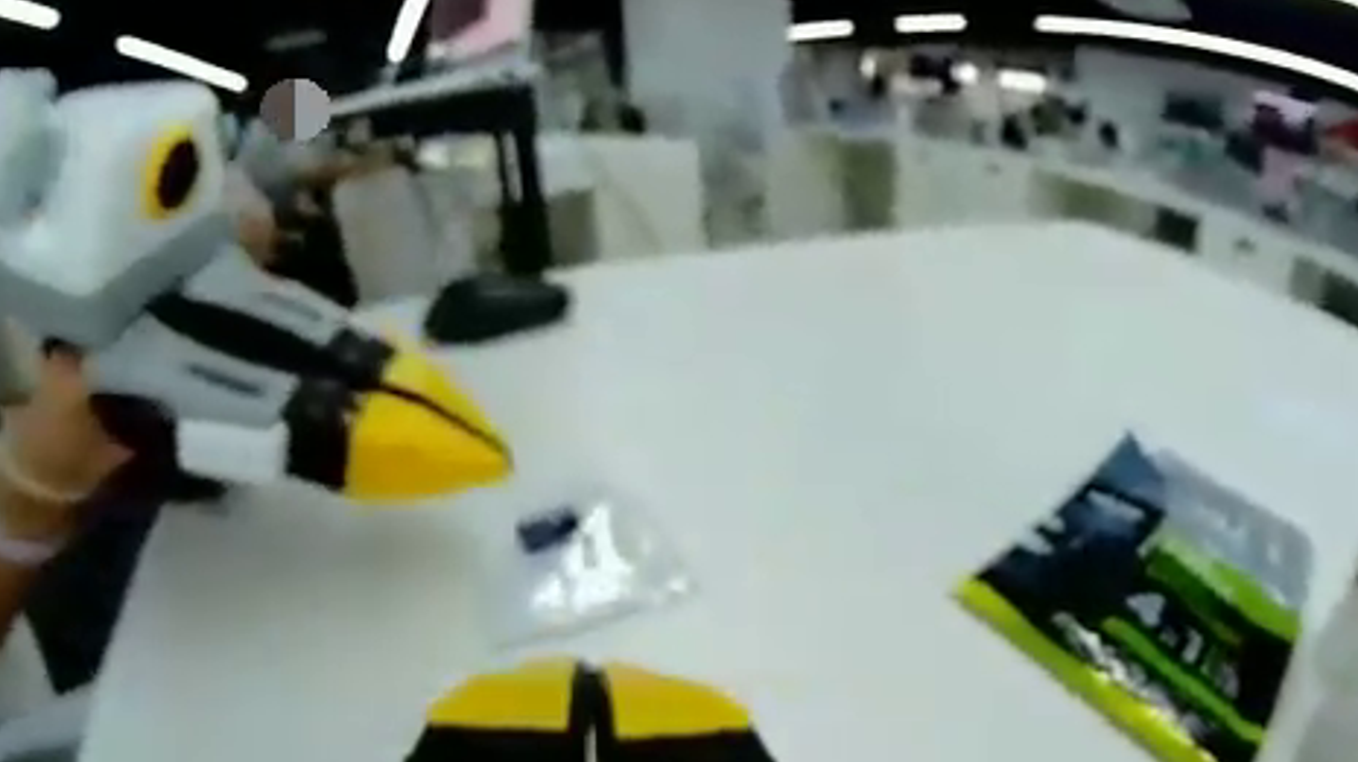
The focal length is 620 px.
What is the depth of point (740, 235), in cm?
360.5
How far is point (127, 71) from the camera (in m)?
3.288
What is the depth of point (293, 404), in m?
0.164
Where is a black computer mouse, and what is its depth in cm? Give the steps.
Location: (495, 305)
Edges: (430, 309), (568, 309)
Size in the image = 568 − 430 = 138 px
True size ≈ 8.9 cm
Depth = focal length × true size ÷ size in the image = 620 × 8.9 ÷ 138 = 40.0 cm
